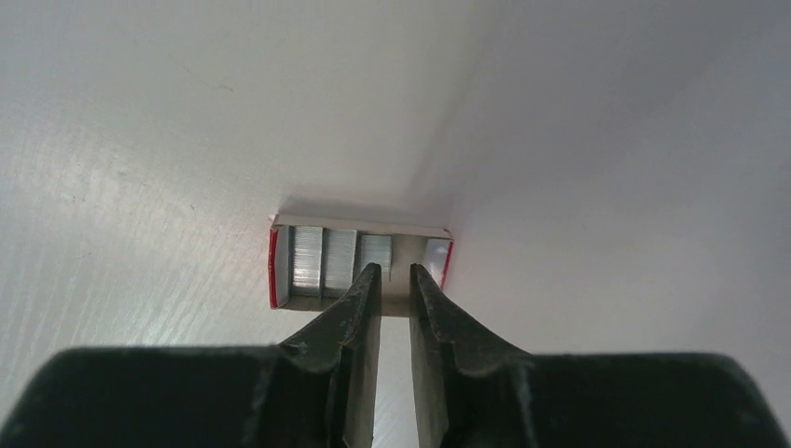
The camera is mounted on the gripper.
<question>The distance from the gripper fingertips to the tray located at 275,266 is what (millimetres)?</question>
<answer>About 45 mm</answer>
